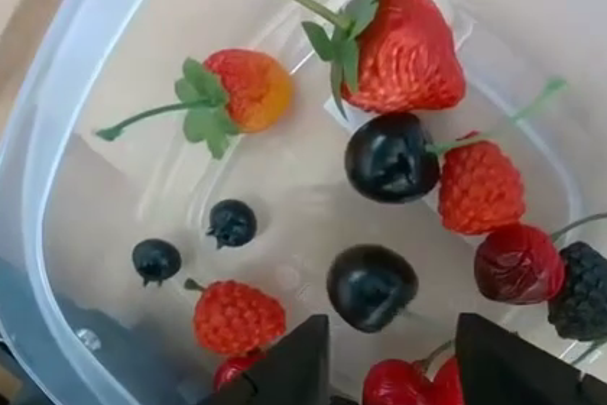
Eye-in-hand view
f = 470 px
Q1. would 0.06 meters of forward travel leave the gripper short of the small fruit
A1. No

